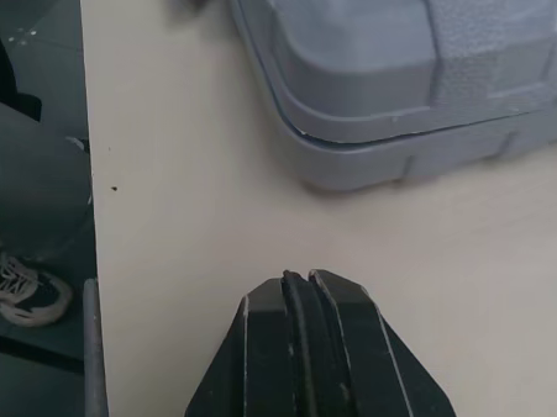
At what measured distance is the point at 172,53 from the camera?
15.7cm

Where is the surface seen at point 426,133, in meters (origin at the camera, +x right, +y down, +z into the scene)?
(0.032, -0.016, 0.106)

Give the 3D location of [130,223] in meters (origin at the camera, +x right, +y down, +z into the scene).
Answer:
(-0.038, 0.004, 0.123)

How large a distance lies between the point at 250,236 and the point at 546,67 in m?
0.07

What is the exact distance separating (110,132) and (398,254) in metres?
0.09

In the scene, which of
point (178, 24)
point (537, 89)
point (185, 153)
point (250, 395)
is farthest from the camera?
point (178, 24)

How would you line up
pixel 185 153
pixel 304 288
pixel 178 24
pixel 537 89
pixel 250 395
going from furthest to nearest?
pixel 178 24, pixel 185 153, pixel 537 89, pixel 304 288, pixel 250 395

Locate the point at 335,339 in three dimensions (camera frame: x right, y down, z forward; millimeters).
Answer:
(8, 18, 67)

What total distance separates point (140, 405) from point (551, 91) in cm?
10.9

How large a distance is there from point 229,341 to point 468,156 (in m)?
0.08

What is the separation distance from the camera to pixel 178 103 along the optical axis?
145 mm

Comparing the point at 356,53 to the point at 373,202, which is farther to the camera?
the point at 373,202

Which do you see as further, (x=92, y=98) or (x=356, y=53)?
(x=92, y=98)

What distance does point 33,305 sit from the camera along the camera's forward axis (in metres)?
0.75

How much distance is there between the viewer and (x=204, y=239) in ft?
0.39

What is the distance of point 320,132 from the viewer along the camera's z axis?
102mm

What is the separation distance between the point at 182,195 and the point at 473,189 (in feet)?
0.24

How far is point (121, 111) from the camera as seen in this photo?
0.477 ft

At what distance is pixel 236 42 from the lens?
0.16 m

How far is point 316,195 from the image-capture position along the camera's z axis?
122 millimetres

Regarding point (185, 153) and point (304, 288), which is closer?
point (304, 288)

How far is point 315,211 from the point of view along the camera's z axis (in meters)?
0.12
